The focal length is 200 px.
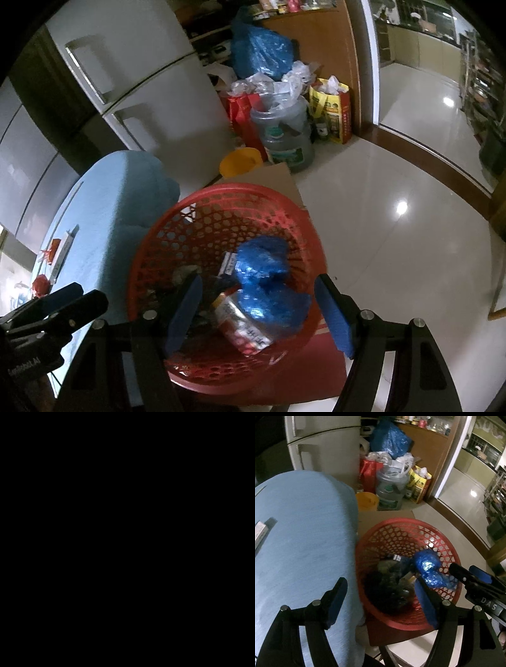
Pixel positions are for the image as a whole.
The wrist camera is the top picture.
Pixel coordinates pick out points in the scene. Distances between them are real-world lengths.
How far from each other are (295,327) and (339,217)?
2.364 ft

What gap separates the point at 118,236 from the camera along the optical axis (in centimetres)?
21.1

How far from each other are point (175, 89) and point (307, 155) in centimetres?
71.8

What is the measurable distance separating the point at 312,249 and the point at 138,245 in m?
0.228

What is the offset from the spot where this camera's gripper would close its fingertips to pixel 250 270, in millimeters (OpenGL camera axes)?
(-6, -12, -74)

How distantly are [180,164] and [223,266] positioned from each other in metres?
0.801

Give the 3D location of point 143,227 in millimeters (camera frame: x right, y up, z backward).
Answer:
(-170, -5, -259)

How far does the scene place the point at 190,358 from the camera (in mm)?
180

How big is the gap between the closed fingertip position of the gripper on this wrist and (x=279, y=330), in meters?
0.065

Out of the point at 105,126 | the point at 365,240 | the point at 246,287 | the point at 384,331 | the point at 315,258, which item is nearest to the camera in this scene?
the point at 384,331

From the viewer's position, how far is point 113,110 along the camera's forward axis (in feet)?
1.786

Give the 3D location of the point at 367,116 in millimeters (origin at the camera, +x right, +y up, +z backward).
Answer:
(673, 643, -904)

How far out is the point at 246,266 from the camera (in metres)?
0.206

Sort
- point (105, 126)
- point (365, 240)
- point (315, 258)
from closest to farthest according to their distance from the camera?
point (315, 258)
point (365, 240)
point (105, 126)

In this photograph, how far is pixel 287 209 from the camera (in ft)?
0.672

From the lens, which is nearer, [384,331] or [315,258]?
[384,331]

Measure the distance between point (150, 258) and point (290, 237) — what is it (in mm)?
190

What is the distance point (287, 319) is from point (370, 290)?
23.75 inches

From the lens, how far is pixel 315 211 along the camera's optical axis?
0.827m

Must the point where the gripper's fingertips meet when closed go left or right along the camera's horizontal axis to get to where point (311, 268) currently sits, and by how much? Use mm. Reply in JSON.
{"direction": "right", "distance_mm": 48}

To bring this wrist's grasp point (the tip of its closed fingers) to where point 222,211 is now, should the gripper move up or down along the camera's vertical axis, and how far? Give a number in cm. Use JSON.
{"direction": "up", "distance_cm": 5.4}

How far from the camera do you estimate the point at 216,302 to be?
209 mm

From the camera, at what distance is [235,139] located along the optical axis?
1.023m

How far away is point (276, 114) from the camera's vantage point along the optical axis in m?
0.720

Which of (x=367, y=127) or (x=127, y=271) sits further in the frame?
(x=367, y=127)

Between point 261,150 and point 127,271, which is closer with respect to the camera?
point 127,271

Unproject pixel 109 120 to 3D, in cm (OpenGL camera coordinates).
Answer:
(-62.5, 43.9, -56.6)
